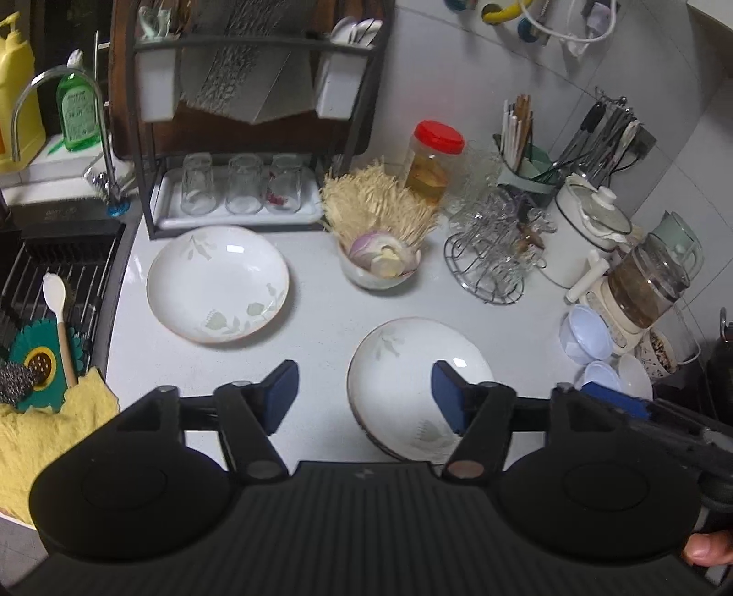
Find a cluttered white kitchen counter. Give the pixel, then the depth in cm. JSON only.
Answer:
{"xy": [321, 349], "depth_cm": 41.3}

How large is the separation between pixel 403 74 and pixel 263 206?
1.066 feet

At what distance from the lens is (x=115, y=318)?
1.145 ft

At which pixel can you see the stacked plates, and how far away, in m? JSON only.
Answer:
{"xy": [403, 367], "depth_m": 0.416}

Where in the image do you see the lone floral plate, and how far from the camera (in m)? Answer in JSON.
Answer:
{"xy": [218, 284], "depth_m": 0.420}

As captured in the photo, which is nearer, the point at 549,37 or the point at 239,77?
the point at 239,77

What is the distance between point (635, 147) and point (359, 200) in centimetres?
88.3

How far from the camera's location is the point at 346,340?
432mm

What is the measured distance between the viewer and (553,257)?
0.613m

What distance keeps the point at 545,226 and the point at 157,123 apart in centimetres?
63.7

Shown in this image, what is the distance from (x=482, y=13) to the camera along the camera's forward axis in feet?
1.360

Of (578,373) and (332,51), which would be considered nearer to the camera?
(332,51)

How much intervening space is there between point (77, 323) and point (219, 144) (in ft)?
1.178

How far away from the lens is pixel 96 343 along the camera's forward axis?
1.056ft

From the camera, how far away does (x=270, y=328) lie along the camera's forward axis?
0.410m

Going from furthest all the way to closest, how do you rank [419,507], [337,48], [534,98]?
[534,98] > [337,48] > [419,507]

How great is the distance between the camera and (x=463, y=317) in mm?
511

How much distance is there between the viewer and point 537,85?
0.541 meters

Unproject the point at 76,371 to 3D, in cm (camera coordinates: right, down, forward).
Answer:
(-40.6, 11.7, 34.3)

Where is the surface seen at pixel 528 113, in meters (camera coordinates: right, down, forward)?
(0.294, -0.316, 0.510)
